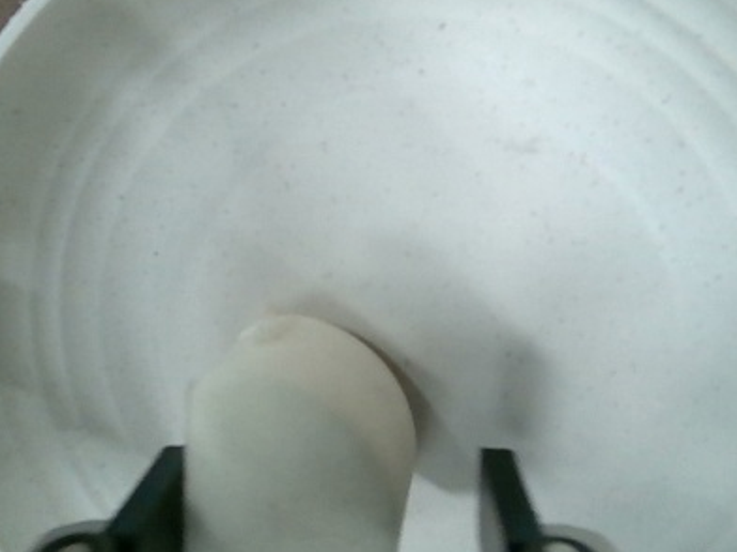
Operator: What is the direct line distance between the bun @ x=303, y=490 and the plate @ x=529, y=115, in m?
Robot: about 0.082 m
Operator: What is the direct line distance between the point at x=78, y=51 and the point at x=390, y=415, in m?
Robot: about 0.092 m
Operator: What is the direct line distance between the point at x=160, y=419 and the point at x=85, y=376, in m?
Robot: about 0.020 m
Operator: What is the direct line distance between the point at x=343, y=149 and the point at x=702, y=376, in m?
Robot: about 0.087 m
